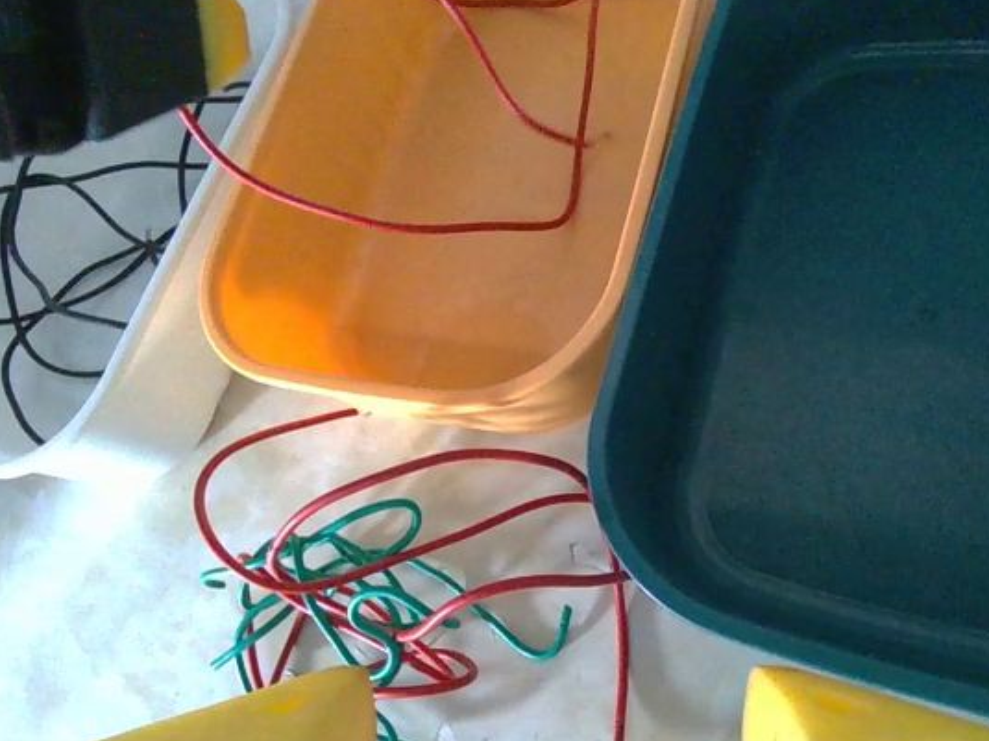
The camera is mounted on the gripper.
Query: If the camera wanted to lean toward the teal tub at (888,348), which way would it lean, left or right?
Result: Right
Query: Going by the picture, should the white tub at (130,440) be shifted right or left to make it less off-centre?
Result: Right
